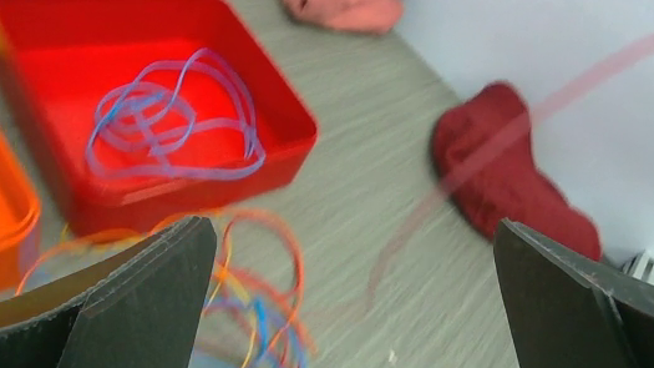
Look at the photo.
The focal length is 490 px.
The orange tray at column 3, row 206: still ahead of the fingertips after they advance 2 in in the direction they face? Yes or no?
yes
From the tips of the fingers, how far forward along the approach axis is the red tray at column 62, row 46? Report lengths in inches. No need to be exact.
10 in
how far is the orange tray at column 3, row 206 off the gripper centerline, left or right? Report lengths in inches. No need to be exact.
left by 9 in
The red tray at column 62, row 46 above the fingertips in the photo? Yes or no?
yes
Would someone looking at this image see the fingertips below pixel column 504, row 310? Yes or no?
no
